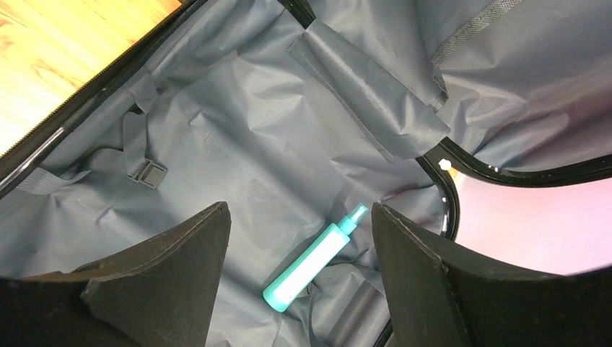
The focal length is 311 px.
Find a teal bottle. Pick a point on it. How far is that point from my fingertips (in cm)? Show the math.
Where the fingertips would meet: at (290, 209), depth ≈ 14.9 cm
Teal bottle: at (314, 260), depth ≈ 39.9 cm
Ahead = object depth − fingertip depth = 39.9 − 14.9 = 25.0 cm
Right of the fingertips ≈ 2.1 cm
Down from the fingertips ≈ 9.6 cm
Distance = √(ahead² + right² + down²) = √(25.0² + 2.1² + 9.6²) = 26.9 cm
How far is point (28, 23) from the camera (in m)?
0.30
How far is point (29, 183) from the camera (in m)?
0.23
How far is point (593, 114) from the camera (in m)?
0.32
